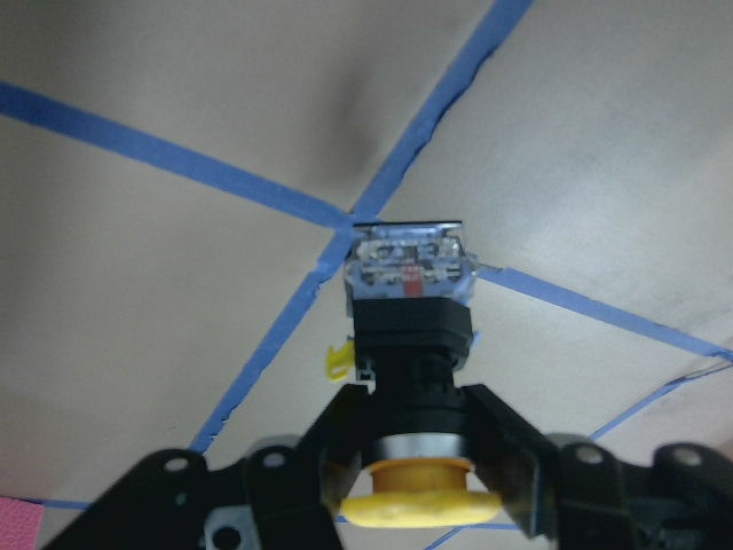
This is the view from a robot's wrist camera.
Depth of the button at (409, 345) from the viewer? 5.4 inches.
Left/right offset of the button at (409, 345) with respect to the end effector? 0.1 inches left.
